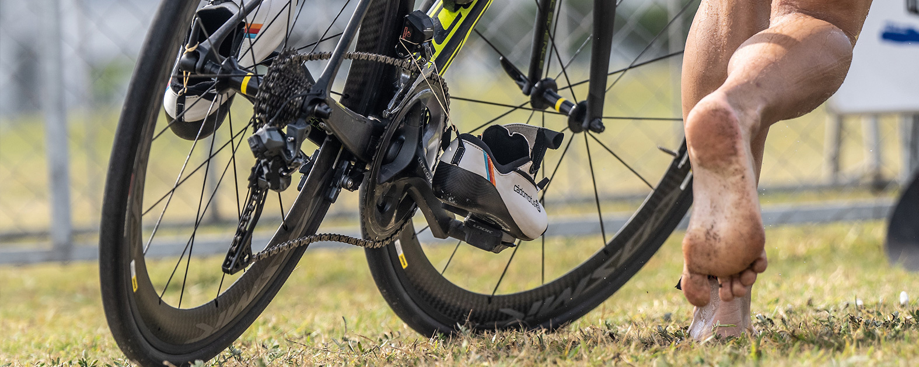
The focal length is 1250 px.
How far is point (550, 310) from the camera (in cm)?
176.1
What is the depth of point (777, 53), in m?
1.373
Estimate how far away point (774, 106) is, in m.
1.355
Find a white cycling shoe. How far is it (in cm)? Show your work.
Location: (497, 177)
Edge pixels: (434, 175), (548, 180)
Apparent size = sqrt((548 - 434)^2 + (180 - 175)^2) = 114 px
True size ≈ 14.1 cm
Distance = focal length * true size / apparent size = 1250 * 14.1 / 114 = 154.6 cm
